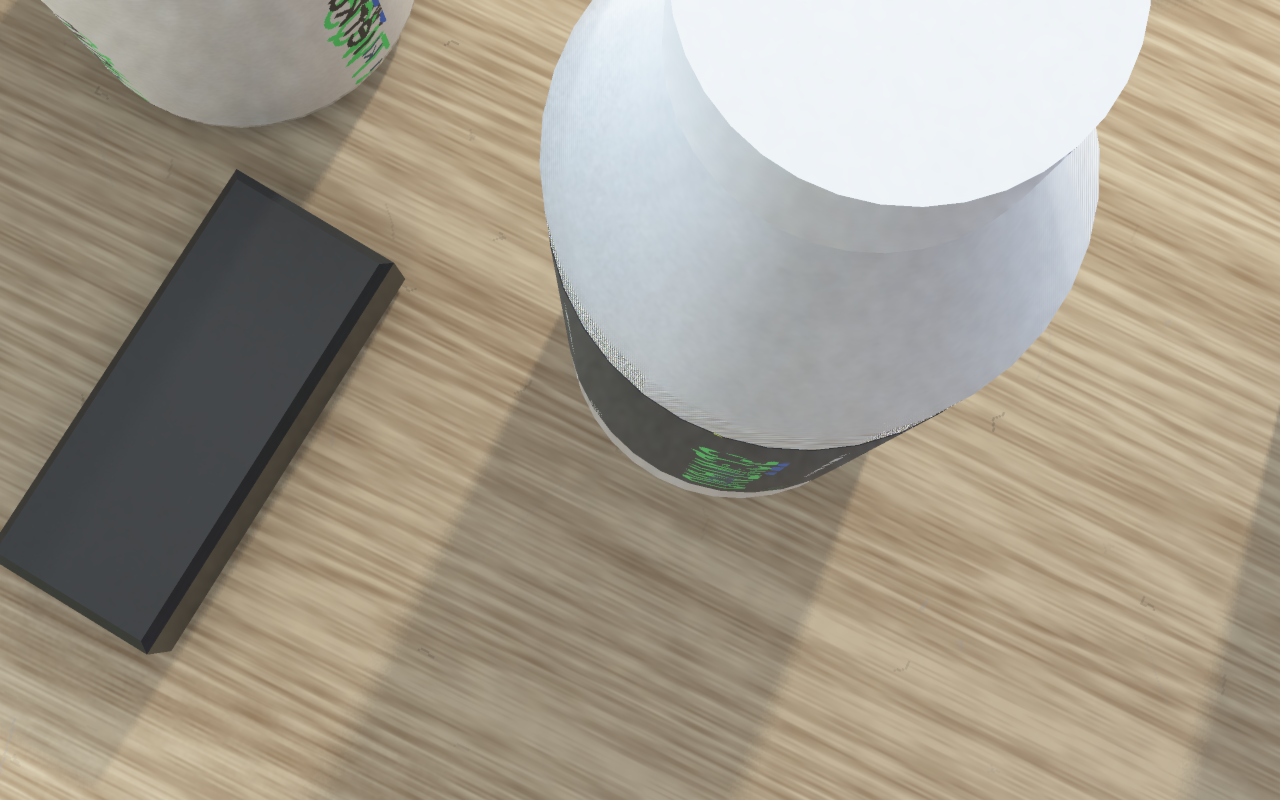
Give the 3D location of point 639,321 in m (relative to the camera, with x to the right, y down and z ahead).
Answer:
(0.000, -0.007, 0.128)

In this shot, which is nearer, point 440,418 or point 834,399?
point 834,399

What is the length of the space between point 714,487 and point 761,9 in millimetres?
119

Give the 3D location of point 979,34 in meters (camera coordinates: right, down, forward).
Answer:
(0.021, -0.022, 0.094)

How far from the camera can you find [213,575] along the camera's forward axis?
0.219 m

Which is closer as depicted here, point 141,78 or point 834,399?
point 834,399

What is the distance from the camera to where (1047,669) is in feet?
0.733

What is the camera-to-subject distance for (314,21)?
20.0 cm

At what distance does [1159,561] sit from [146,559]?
5.74 inches

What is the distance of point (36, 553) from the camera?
209mm

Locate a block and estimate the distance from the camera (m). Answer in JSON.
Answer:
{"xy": [198, 415], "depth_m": 0.212}

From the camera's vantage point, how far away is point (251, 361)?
0.697 feet

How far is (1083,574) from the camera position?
0.225 meters

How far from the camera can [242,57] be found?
0.655 feet

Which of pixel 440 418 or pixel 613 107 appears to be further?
pixel 440 418

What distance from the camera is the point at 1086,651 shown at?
0.735 feet

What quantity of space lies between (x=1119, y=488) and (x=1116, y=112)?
0.058m
